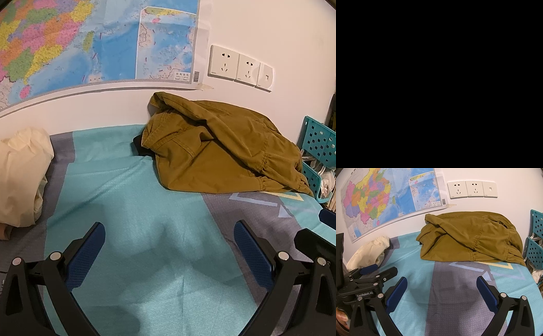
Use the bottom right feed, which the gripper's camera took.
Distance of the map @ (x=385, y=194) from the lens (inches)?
14.9 in
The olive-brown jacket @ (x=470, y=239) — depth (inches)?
11.8 in
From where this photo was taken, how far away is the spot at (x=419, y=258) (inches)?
14.9 in
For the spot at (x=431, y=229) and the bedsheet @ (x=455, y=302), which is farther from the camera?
the spot at (x=431, y=229)
